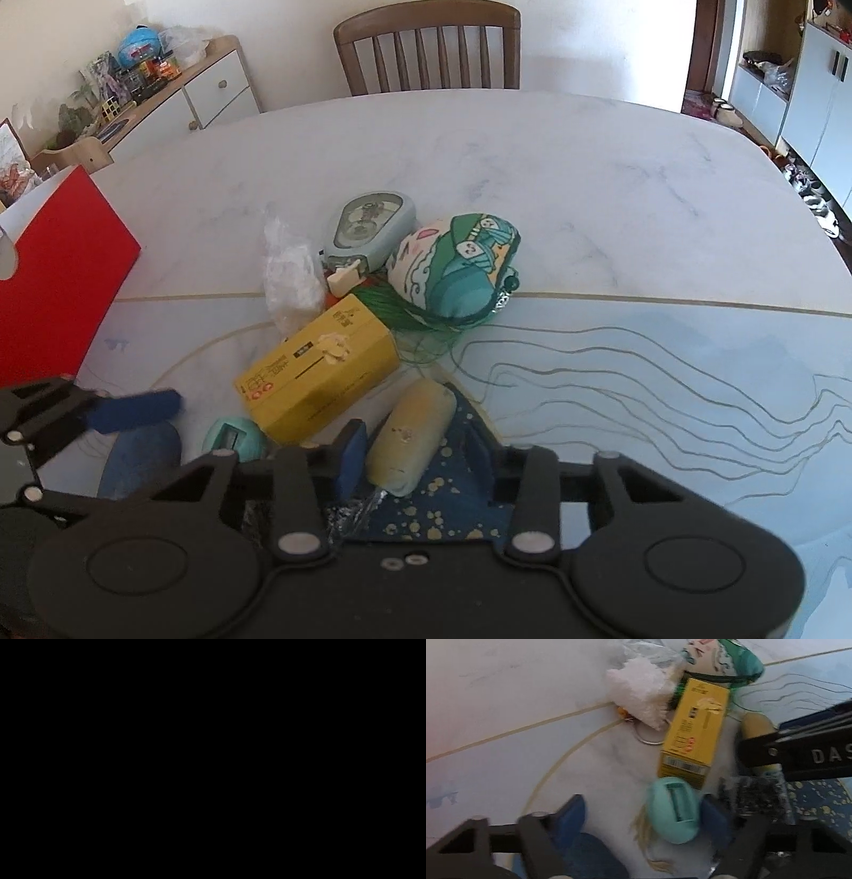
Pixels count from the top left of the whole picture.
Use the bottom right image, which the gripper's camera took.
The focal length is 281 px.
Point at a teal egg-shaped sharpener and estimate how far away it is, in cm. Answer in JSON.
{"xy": [673, 810], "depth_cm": 14.2}
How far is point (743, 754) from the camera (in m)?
0.180
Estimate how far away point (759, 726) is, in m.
0.195
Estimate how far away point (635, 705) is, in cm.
19.4
